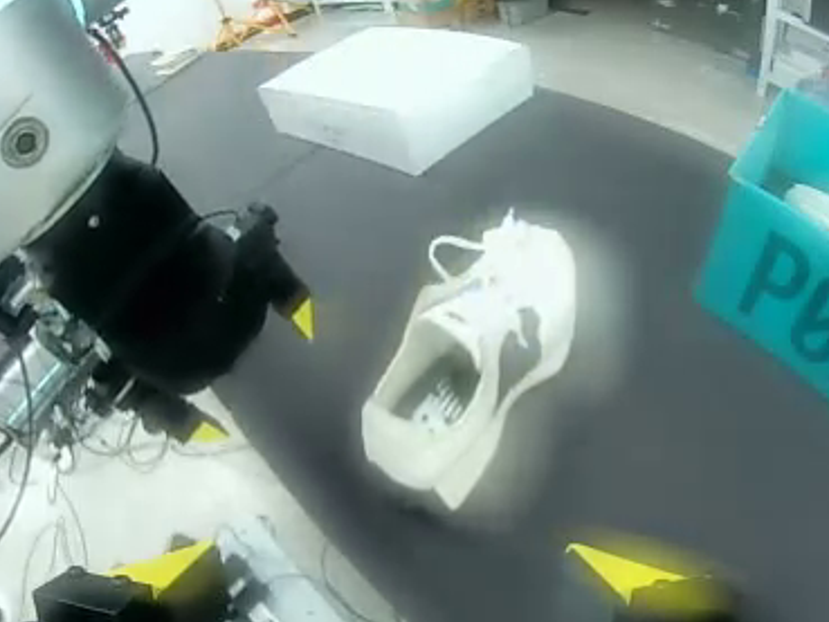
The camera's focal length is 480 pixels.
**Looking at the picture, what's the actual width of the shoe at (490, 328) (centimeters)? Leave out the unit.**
11.7

